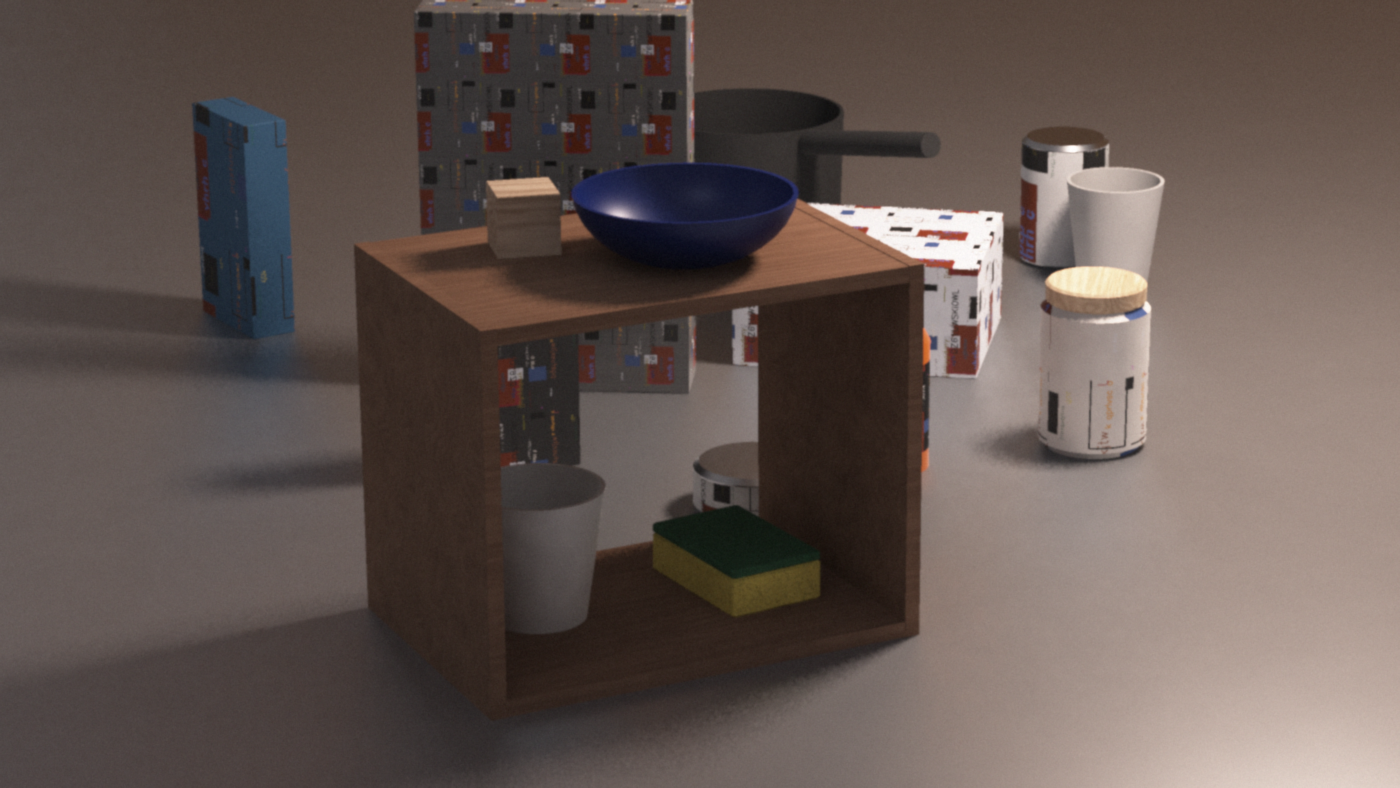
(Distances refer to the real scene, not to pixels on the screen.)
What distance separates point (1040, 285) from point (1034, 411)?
0.328 meters

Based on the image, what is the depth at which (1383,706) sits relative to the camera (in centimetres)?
217.0

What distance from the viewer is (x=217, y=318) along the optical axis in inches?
115.27

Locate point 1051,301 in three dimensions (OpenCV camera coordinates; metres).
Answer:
(0.254, -0.067, 2.576)

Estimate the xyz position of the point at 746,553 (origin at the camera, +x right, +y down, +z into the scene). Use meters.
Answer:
(0.030, 0.103, 2.300)

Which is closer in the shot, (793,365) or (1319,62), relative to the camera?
(793,365)

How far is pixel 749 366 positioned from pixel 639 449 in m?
0.210

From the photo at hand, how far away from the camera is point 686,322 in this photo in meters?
2.721

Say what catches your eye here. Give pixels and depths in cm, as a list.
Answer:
- jar [1093,362]: 256.5 cm
- bowl [685,200]: 227.3 cm

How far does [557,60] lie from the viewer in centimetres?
266.4

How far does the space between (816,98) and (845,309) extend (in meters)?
0.980

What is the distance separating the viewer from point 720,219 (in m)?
2.262

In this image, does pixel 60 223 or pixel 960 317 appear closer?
pixel 960 317

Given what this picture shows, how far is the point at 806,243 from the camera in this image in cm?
224.8

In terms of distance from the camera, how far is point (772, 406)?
2.402m

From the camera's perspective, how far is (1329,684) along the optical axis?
2.202 metres

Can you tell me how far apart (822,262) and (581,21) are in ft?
1.682

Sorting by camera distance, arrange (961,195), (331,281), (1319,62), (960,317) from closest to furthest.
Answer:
1. (960,317)
2. (331,281)
3. (961,195)
4. (1319,62)
